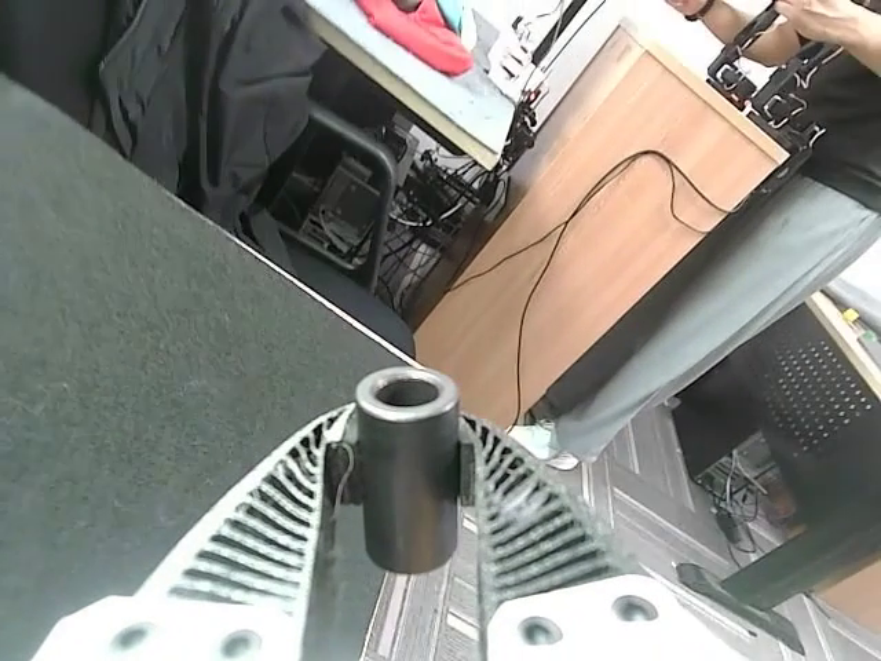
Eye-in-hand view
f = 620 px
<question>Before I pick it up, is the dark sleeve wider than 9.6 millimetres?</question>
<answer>yep</answer>
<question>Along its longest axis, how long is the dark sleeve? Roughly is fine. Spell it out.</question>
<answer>forty-two millimetres</answer>
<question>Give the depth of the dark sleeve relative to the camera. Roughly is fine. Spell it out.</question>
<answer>one hundred twenty-one millimetres</answer>
